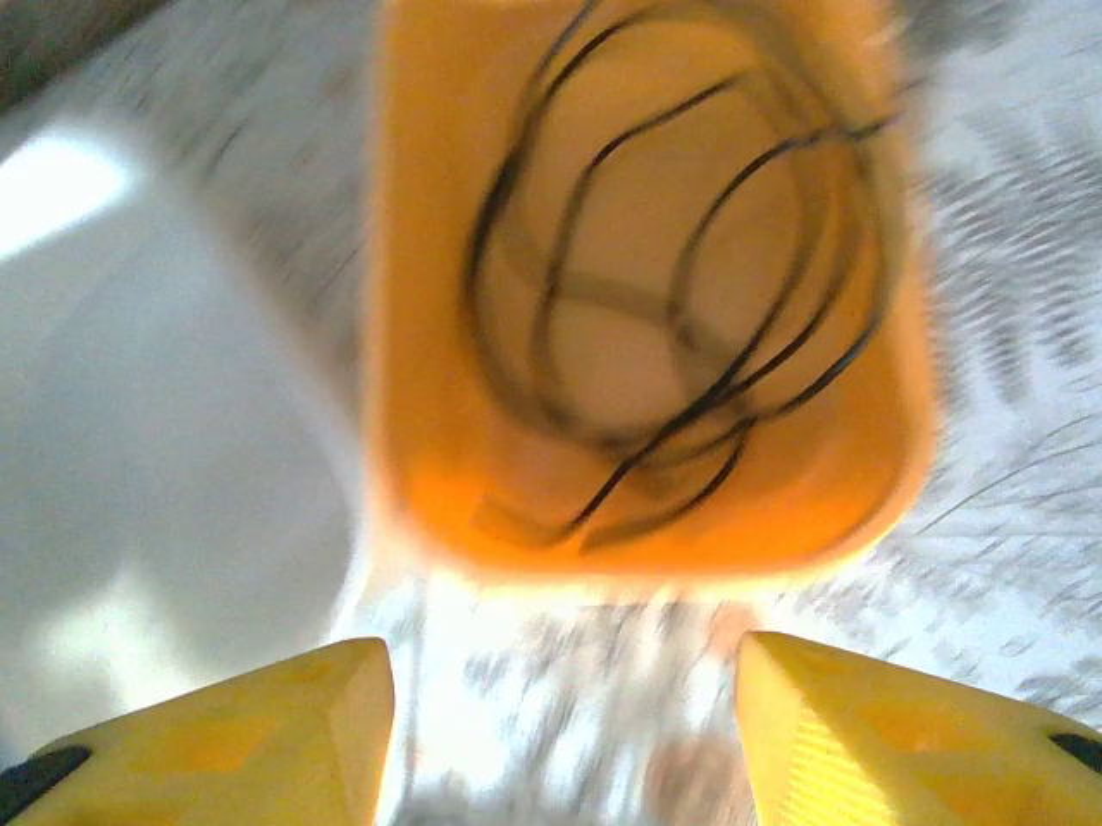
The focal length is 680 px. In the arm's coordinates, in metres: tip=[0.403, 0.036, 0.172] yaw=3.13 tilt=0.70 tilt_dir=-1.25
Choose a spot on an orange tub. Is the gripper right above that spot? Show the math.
Orange tub: pixel (655, 542)
Where the gripper would land: (676, 600)
Gap right in the picture: about -0.005 m
Gap up in the picture: about 0.020 m
Picture right, in the arm's axes = (cos(yaw), sin(yaw)) = (cos(3.13), sin(3.13)) = (-1.000, 0.012)
Picture up, in the arm's axes = (-sin(yaw), cos(yaw)) = (-0.012, -1.000)
Move = gap right * picture right + gap up * picture up = -0.005 * (-1.000, 0.012) + 0.020 * (-0.012, -1.000) = (0.005, -0.020) m
Goal = tip + move = (0.403, 0.036) + (0.005, -0.020) = (0.408, 0.016) m
Distance to move = sqrt(0.005^2 + (-0.020)^2) = 0.021 m
Lined up (within 0.02 m)? 0.021 >= 0.02, so no
